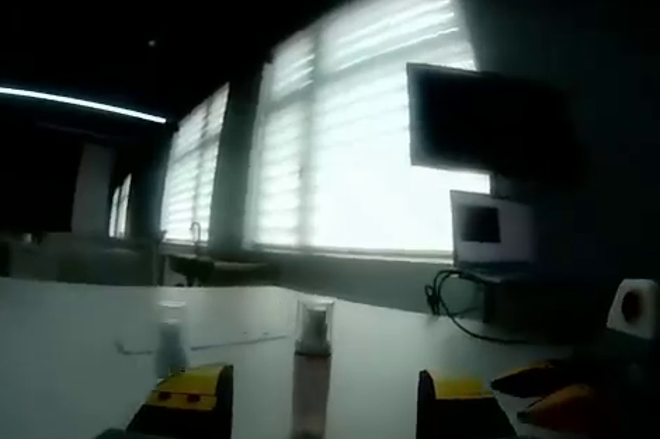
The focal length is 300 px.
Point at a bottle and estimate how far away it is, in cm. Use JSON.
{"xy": [313, 312], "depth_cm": 22.9}
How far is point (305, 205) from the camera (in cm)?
185.1
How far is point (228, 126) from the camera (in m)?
2.67
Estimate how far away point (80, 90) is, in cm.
235.5
